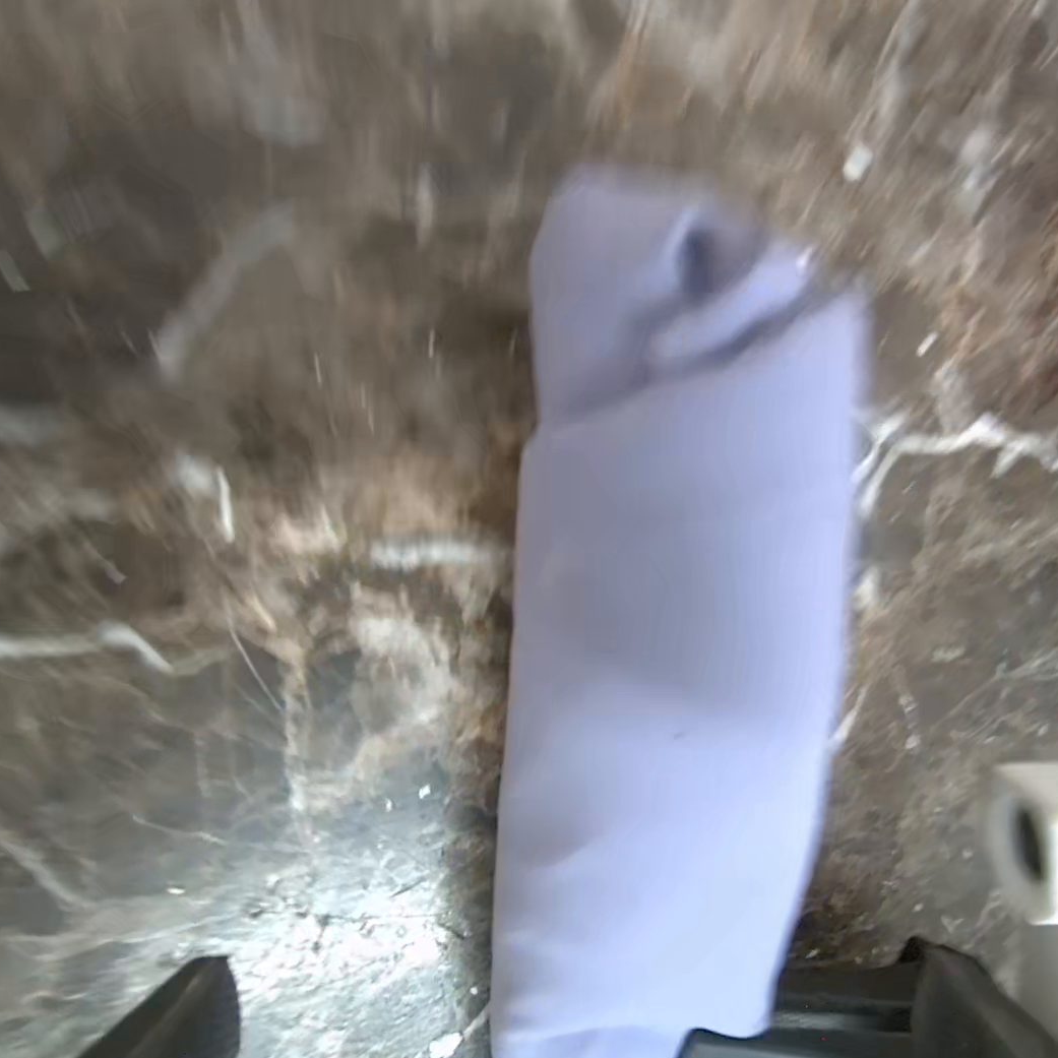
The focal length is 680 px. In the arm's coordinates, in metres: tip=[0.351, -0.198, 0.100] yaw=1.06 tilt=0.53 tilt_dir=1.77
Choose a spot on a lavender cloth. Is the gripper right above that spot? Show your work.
Lavender cloth: at (702, 362)
Where the gripper would land: (432, 770)
Gap right in the image: about 0.038 m
Gap up in the image: about 0.088 m
Image right, in the arm's axes = (cos(yaw), sin(yaw)) = (cos(1.06), sin(1.06)) = (0.489, 0.872)
Image up, in the arm's axes = (-sin(yaw), cos(yaw)) = (-0.872, 0.489)
Move = gap right * image right + gap up * image up = 0.038 * (0.489, 0.872) + 0.088 * (-0.872, 0.489) = (-0.058, 0.076) m
Goal = tip + move = (0.351, -0.198) + (-0.058, 0.076) = (0.293, -0.122) m
Distance to move = sqrt((-0.058)^2 + 0.076^2) = 0.096 m
Lined up (within 0.02 m)? 0.096 >= 0.02, so no
